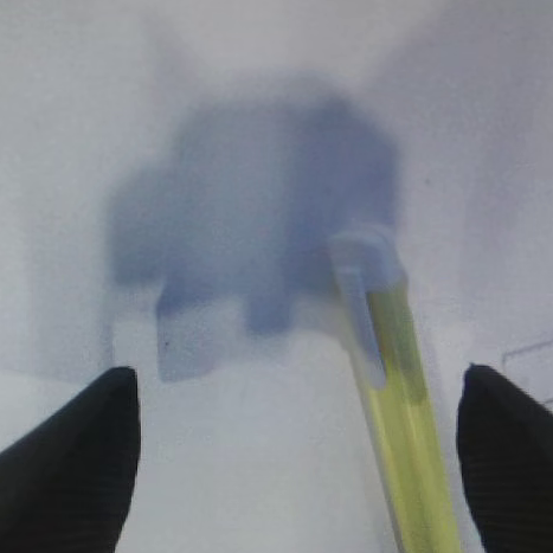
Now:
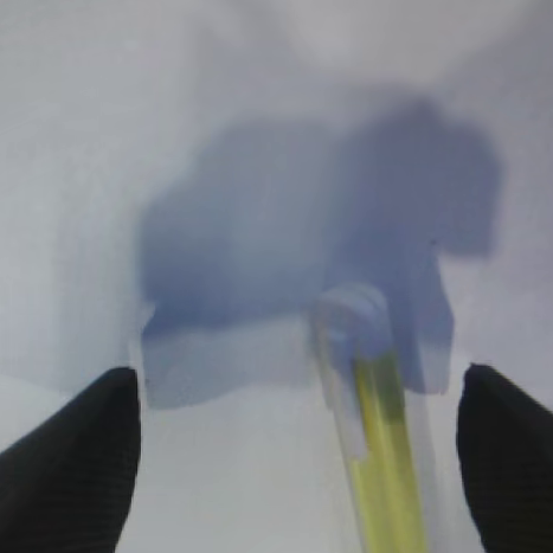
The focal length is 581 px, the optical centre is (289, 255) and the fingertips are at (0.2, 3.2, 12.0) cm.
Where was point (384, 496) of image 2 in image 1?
[402, 426]
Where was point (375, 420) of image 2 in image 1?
[392, 349]
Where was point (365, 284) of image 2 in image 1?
[369, 223]
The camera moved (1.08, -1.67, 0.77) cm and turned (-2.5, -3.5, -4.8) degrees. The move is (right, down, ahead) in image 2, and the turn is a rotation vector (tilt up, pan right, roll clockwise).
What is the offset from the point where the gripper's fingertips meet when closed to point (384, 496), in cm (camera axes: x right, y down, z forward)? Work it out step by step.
Match in image 1: (402, 426)
Lens distortion: small
Corrected for the turn = (402, 426) rotated by (2.5, 3.5, 4.8) degrees = (424, 411)
Disparity in y = 411 - 496 = -85 px
Pixels from centre = 411 - 255 = 156 px
Depth = (focal length · move down - pixels from centre · move ahead) / disparity = (581 · (-1.67) - 156 · 0.77) / (-85) = (-970.27 - 120.12) / (-85) = -1090.39 / (-85) = 12.8 cm
Right of the camera = (x - centre x) · depth / focal length = (384 - 289) · 12.8 / 581 = 2.1 cm
Down from the camera = (y - centre y) · depth / focal length = (496 - 255) · 12.8 / 581 = 5.3 cm
Offset = (right, down, depth) - fingertips = (2.1, 5.3, 12.8) - (0.2, 3.2, 12.0) = (1.9, 2.1, 0.8) cm
Between the fingers? no
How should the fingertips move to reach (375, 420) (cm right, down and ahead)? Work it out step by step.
Match in image 1: (392, 349)
Lens distortion: small
Corrected for the turn = (392, 349) rotated by (2.5, 3.5, 4.8) degrees = (421, 334)
Disparity in y = 334 - 420 = -86 px
Pixels from centre = 334 - 255 = 79 px
Depth = (focal length · move down - pixels from centre · move ahead) / disparity = (581 · (-1.67) - 79 · 0.77) / (-86) = (-970.27 - 60.83) / (-86) = -1031.1 / (-86) = 12.0 cm
Right of the camera = (x - centre x) · depth / focal length = (375 - 289) · 12.0 / 581 = 1.8 cm
Down from the camera = (y - centre y) · depth / focal length = (420 - 255) · 12.0 / 581 = 3.4 cm
Offset = (right, down, depth) - fingertips = (1.8, 3.4, 12.0) - (0.2, 3.2, 12.0) = (1.6, 0.2, 0.0) cm
Between the fingers? yes
